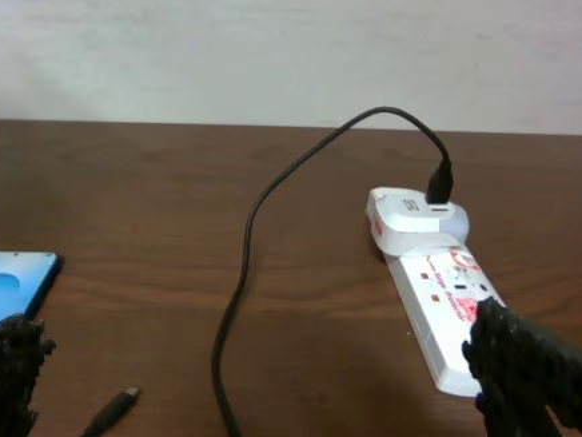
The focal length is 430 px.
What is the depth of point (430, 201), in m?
0.341
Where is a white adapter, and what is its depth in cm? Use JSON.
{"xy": [421, 230], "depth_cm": 32.6}
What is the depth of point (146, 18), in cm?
53.9
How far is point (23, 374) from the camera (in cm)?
8.8
